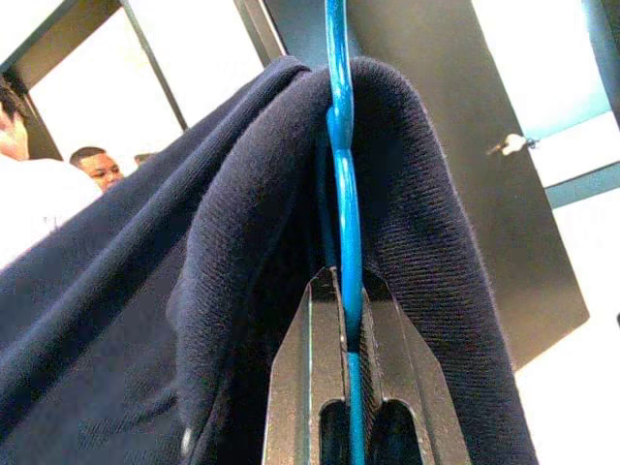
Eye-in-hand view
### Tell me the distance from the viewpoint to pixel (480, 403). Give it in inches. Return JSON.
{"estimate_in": 3.9}

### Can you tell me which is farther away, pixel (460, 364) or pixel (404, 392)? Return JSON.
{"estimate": "pixel (460, 364)"}

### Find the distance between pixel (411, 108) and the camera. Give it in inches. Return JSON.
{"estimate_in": 4.0}

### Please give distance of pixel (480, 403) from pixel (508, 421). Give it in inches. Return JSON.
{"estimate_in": 0.3}

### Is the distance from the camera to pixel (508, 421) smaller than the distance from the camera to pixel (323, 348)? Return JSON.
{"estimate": false}

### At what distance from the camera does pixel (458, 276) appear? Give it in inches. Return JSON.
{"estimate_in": 4.0}

